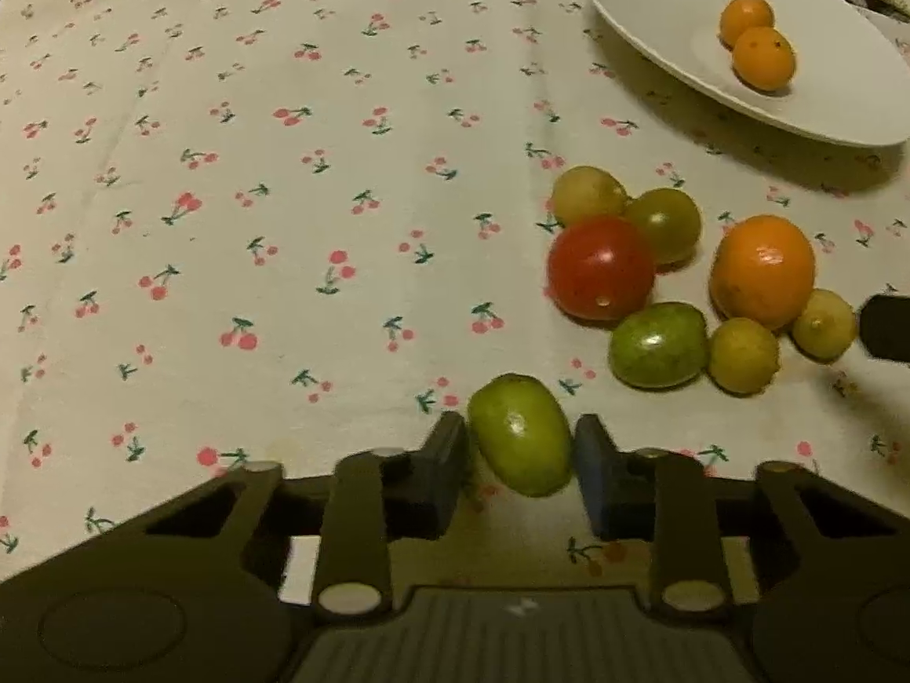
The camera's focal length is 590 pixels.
If the yellowish round fruit at (x=827, y=326) were knocked straight sideways toward the closer of the photo's left and right edges, which edge would it head for, left or right? Return JSON.
=> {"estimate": "right"}
To correct an aim that landed on the yellowish round fruit at (x=827, y=326) when the red tomato at (x=600, y=266) was the target, which way in the image should it move, right or left? Return JSON.
=> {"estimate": "left"}
Would the red tomato at (x=600, y=266) have to move leftward in the picture to reach its centre? Return JSON.
=> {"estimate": "yes"}
